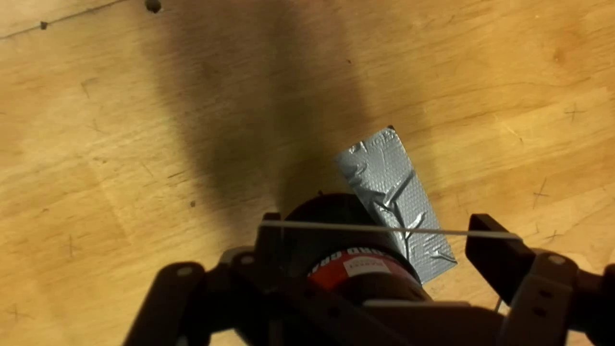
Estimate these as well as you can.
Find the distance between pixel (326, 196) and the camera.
approx. 26.0 centimetres

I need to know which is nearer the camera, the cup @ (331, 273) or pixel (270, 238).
pixel (270, 238)

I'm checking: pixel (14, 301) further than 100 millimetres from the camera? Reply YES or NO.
YES

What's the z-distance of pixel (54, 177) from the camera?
approx. 24.1 centimetres

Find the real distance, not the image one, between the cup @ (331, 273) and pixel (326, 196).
approx. 8.5 centimetres

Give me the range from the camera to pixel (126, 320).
approx. 26.9 centimetres

